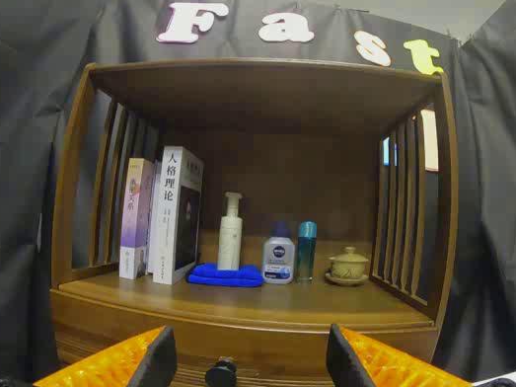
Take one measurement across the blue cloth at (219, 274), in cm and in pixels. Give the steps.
Actual size ≈ 12.6 cm
Opposite edges: (192, 273), (262, 276)
Apparent size = sqrt((262 - 192)^2 + (276 - 273)^2) = 70 px
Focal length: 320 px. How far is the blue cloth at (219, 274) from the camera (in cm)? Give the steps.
Distance from the camera = focal length * actual size / apparent size = 320 * 12.6 / 70 = 57.6 cm
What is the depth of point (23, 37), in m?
0.788
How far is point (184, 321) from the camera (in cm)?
36.1
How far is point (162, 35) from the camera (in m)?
1.207
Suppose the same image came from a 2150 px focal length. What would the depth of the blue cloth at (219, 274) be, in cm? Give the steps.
Distance from the camera = focal length * actual size / apparent size = 2150 * 12.6 / 70 = 387.0 cm
